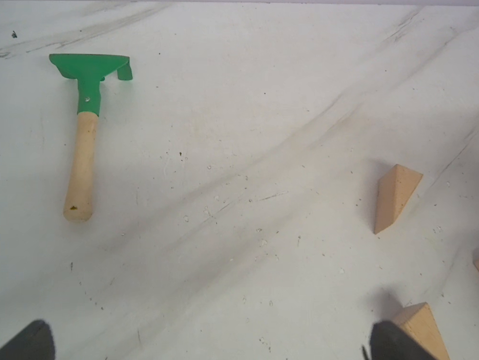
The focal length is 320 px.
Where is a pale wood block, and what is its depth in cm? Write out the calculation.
Location: (399, 181)
Edge pixels: (375, 220), (407, 168)
Size in pixels = √((407 − 375)² + (220 − 168)²) = 61 px
Physical size ≈ 5.3 cm
Depth = focal length × physical size / size in pixels = 320 × 5.3 / 61 = 27.8 cm
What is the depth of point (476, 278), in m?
0.284
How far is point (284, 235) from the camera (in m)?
0.283
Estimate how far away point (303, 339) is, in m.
0.244
